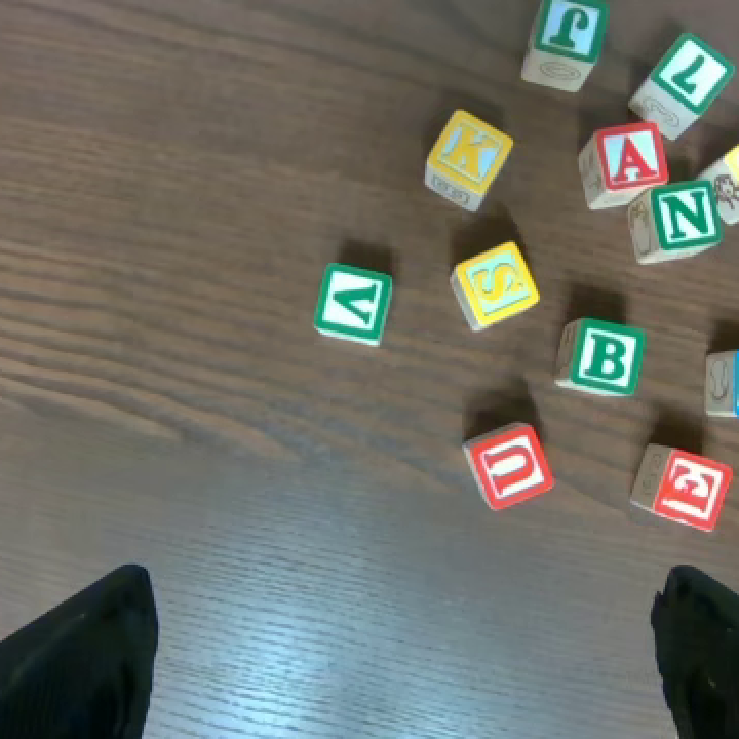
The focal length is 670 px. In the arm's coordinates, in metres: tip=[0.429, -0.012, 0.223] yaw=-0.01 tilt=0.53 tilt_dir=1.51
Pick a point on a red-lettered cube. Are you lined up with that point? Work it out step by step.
Red-lettered cube: at (503, 452)
Going straight down, the gripper lands at: (385, 473)
Offset right in the picture ~ 0.052 m
Offset up in the picture ~ 0.012 m
Picture right, in the arm's axes = (cos(yaw), sin(yaw)) = (cos(-0.01), sin(-0.01)) = (1.000, -0.010)
Picture up, in the arm's axes = (-sin(yaw), cos(yaw)) = (0.010, 1.000)
Move = offset right * picture right + offset up * picture up = 0.052 * (1.000, -0.010) + 0.012 * (0.010, 1.000) = (0.052, 0.011) m
New position = tip + move = (0.429, -0.012) + (0.052, 0.011) = (0.481, -0.001) m
Length of the move = sqrt(0.052**2 + 0.011**2) = 0.053 m
Lined up (within 0.02 m)? 0.053 >= 0.02, so no
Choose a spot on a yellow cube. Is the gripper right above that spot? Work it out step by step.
Yellow cube: at (493, 286)
Going straight down, the gripper lands at: (385, 473)
Offset right in the picture ~ 0.047 m
Offset up in the picture ~ 0.085 m
Picture right, in the arm's axes = (cos(yaw), sin(yaw)) = (cos(-0.01), sin(-0.01)) = (1.000, -0.010)
Picture up, in the arm's axes = (-sin(yaw), cos(yaw)) = (0.010, 1.000)
Move = offset right * picture right + offset up * picture up = 0.047 * (1.000, -0.010) + 0.085 * (0.010, 1.000) = (0.048, 0.085) m
New position = tip + move = (0.429, -0.012) + (0.048, 0.085) = (0.477, 0.073) m
Length of the move = sqrt(0.048**2 + 0.085**2) = 0.098 m
Lined up (within 0.02 m)? 0.098 >= 0.02, so no
